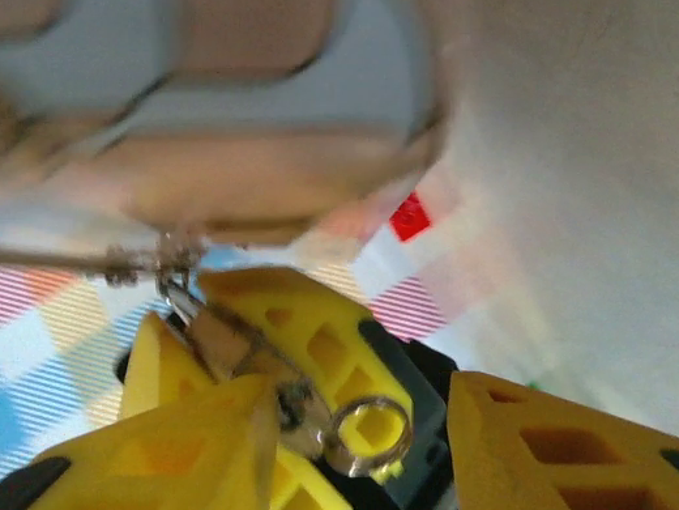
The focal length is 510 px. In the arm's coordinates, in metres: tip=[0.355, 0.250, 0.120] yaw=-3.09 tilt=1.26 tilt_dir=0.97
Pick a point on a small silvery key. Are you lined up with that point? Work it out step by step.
Small silvery key: at (299, 415)
Where the gripper would land, going straight down: right of the picture
Error right in the picture ~ -0.002 m
Error up in the picture ~ -0.006 m
Picture right, in the arm's axes = (cos(yaw), sin(yaw)) = (cos(-3.09), sin(-3.09)) = (-0.999, -0.052)
Picture up, in the arm's axes = (-sin(yaw), cos(yaw)) = (0.052, -0.999)
Move = error right * picture right + error up * picture up = -0.002 * (-0.999, -0.052) + (-0.006) * (0.052, -0.999) = (0.002, 0.006) m
New position = tip + move = (0.355, 0.250) + (0.002, 0.006) = (0.357, 0.256) m
Length of the move = sqrt(0.002**2 + 0.006**2) = 0.006 m
Lined up (within 0.02 m)? 0.006 < 0.02, so yes
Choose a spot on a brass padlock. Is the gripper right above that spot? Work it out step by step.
Brass padlock: at (221, 343)
Where the gripper would land, going straight down: right of the picture
Error right in the picture ~ -0.021 m
Error up in the picture ~ -0.005 m
Picture right, in the arm's axes = (cos(yaw), sin(yaw)) = (cos(-3.09), sin(-3.09)) = (-0.999, -0.052)
Picture up, in the arm's axes = (-sin(yaw), cos(yaw)) = (0.052, -0.999)
Move = error right * picture right + error up * picture up = -0.021 * (-0.999, -0.052) + (-0.005) * (0.052, -0.999) = (0.021, 0.006) m
New position = tip + move = (0.355, 0.250) + (0.021, 0.006) = (0.376, 0.256) m
Length of the move = sqrt(0.021**2 + 0.006**2) = 0.022 m
Lined up (within 0.02 m)? 0.022 >= 0.02, so no
